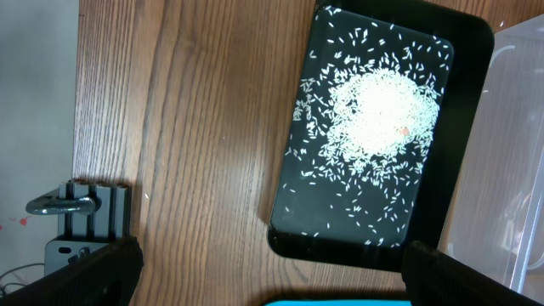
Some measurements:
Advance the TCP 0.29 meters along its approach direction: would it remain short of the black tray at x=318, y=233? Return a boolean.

false

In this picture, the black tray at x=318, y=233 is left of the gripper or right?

right

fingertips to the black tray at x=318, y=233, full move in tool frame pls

right by 0.052 meters; down by 0.149 meters; forward by 0.173 meters

